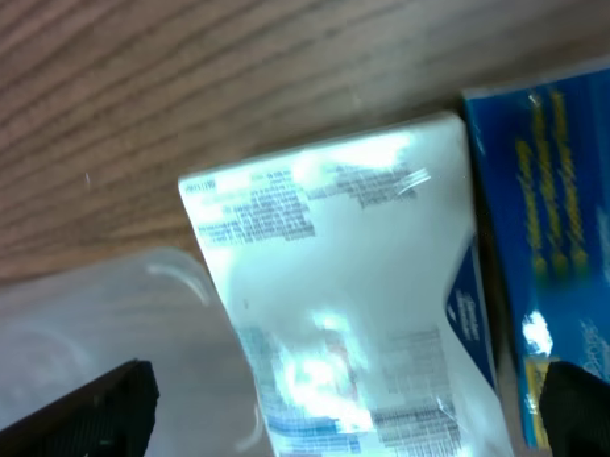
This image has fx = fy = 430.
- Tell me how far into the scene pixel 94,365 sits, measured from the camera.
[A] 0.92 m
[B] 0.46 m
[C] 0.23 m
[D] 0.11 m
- [C]
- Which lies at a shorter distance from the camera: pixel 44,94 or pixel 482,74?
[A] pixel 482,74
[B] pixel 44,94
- [A]
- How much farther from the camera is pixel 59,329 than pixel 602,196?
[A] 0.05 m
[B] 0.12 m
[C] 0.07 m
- [B]
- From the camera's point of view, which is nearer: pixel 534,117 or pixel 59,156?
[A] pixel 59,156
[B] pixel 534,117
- [B]
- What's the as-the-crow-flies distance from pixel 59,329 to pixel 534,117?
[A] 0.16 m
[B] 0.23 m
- [B]
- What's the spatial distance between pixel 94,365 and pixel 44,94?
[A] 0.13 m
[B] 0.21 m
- [A]
